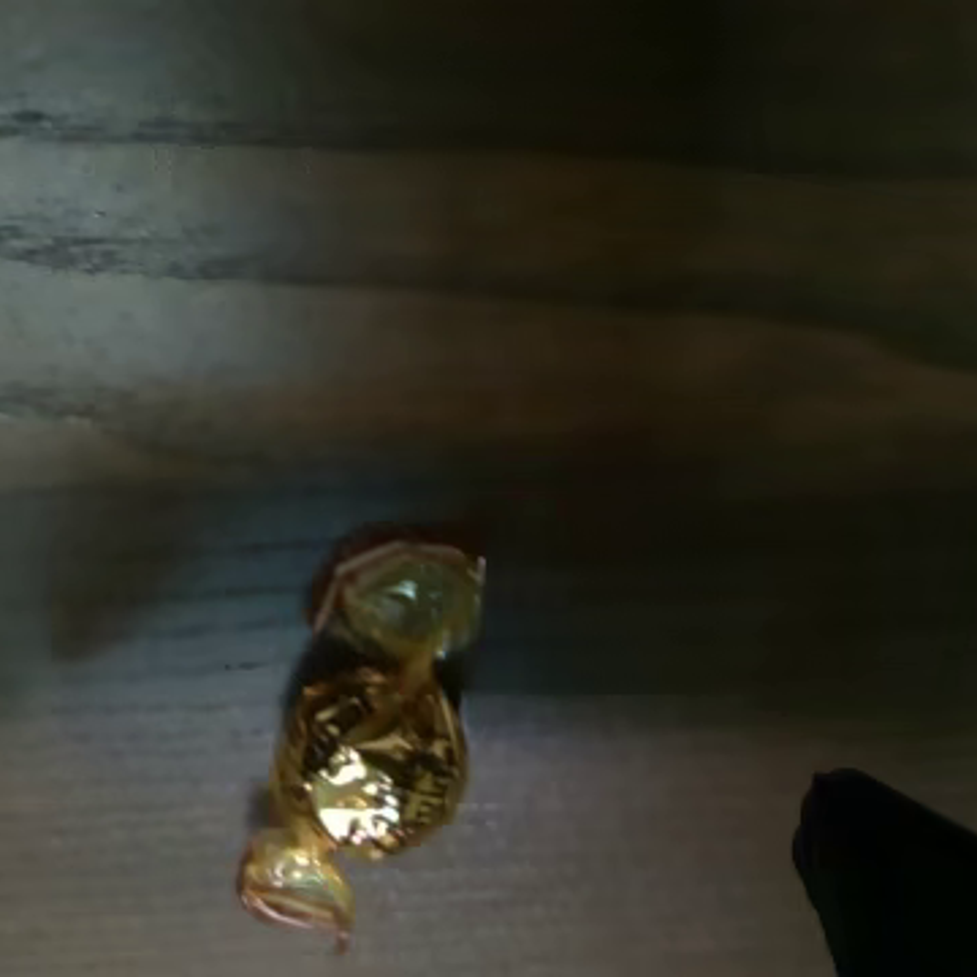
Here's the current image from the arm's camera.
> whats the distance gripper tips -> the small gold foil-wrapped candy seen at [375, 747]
0.4 cm
